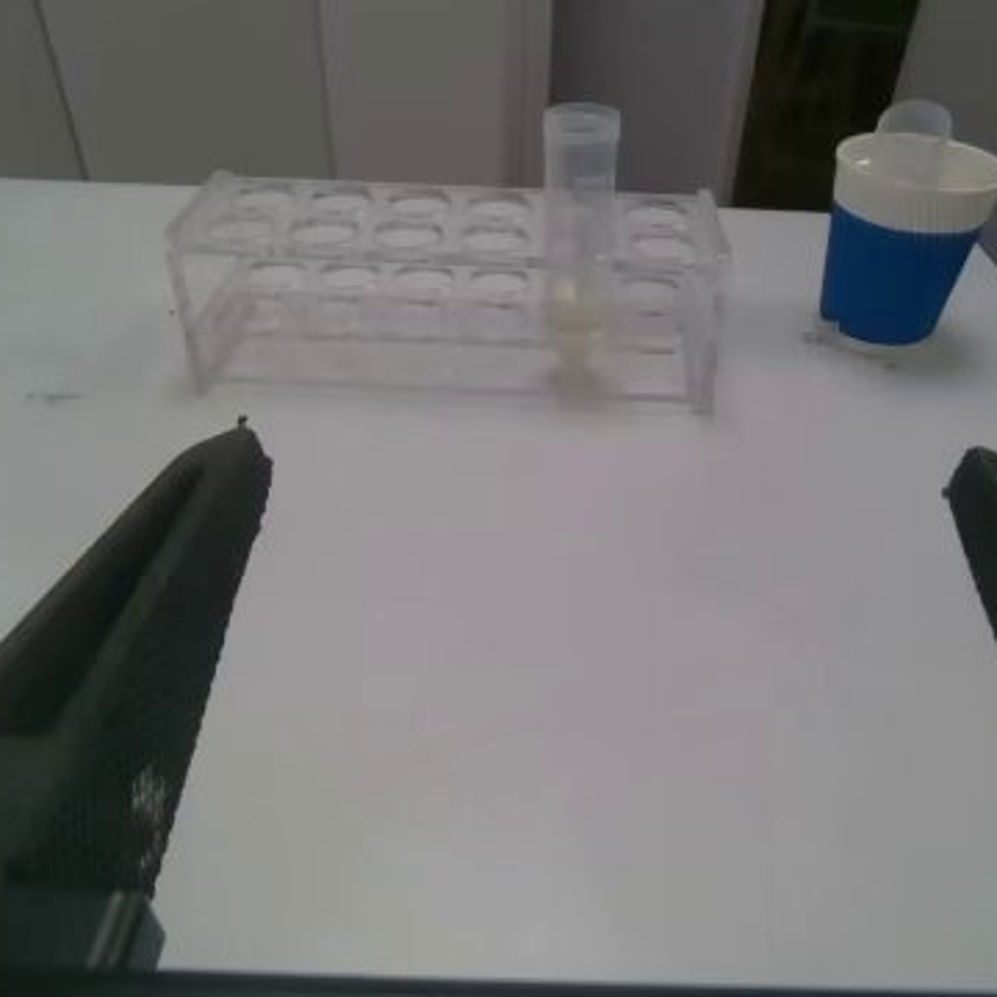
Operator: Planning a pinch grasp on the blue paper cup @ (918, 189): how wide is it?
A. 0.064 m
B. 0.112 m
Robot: A
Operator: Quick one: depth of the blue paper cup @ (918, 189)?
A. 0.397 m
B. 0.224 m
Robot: A
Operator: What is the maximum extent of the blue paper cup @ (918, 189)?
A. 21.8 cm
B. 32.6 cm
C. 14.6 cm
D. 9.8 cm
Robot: D
